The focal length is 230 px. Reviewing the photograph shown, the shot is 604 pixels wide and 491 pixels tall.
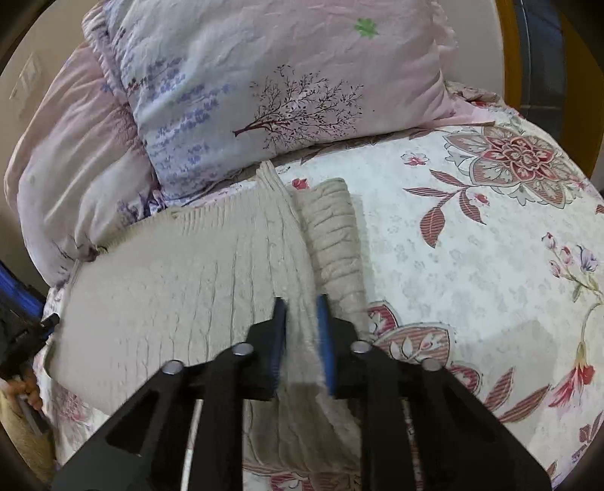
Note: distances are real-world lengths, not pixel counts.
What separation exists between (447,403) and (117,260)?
1.154 ft

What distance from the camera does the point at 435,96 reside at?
20.2cm

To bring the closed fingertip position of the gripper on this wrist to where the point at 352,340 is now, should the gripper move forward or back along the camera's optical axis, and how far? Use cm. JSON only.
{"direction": "back", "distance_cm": 4.4}

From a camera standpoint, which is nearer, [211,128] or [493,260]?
[493,260]

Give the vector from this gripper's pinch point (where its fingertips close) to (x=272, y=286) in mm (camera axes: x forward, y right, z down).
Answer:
(12, -19, -12)

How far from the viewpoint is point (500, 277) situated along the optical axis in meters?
0.109

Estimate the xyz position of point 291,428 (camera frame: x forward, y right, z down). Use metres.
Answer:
(0.083, -0.005, 0.084)

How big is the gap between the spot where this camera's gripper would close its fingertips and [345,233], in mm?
56

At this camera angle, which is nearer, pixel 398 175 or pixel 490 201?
pixel 490 201

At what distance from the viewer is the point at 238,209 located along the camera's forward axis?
0.213 meters

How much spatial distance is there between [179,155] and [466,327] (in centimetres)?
31.8

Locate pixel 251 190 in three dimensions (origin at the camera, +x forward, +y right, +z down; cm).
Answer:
(22.3, -5.0, -5.5)

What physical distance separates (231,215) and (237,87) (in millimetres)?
132

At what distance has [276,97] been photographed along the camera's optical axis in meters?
0.200

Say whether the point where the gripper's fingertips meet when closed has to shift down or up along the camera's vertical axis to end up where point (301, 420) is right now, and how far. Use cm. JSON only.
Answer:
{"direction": "down", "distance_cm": 4.3}

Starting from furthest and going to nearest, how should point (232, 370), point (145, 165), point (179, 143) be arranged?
point (145, 165)
point (179, 143)
point (232, 370)

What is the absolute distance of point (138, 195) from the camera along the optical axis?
0.873ft

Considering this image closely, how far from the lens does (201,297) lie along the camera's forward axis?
15.7cm

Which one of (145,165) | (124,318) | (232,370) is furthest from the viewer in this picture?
(145,165)

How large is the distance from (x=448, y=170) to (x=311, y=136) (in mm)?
149

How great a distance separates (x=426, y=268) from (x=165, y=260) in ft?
0.734

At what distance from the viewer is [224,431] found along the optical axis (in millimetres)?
42

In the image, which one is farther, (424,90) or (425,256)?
(424,90)

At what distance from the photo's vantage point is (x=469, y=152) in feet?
0.612

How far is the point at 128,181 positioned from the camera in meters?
0.251

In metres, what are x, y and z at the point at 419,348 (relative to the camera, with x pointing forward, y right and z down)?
(0.106, 0.065, 0.056)

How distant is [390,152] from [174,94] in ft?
0.798
